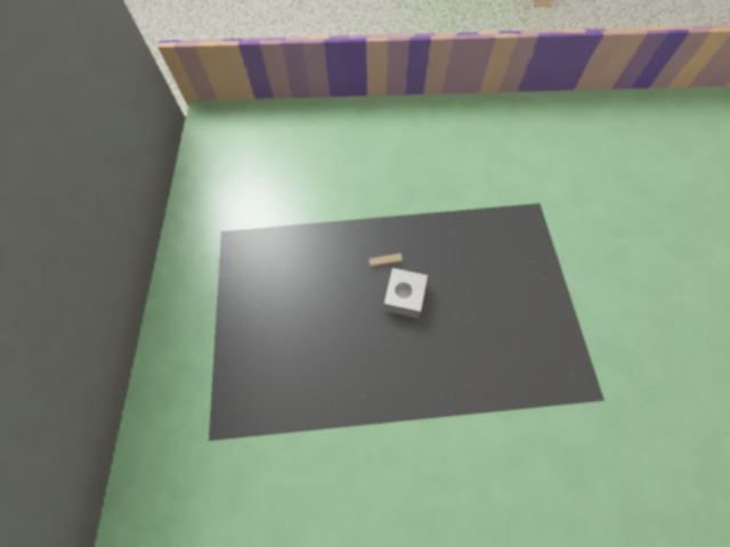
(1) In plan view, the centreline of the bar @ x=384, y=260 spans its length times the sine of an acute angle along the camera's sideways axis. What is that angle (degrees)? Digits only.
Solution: 81
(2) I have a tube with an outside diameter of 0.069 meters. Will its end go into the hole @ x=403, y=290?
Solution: no
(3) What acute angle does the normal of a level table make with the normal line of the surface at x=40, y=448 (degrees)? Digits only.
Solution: 90
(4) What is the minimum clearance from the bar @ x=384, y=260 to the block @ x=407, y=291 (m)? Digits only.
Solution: 0.027
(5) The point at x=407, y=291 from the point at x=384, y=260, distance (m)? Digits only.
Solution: 0.076
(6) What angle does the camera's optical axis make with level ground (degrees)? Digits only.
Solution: 65
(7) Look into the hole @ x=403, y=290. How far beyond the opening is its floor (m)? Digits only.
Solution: 0.026
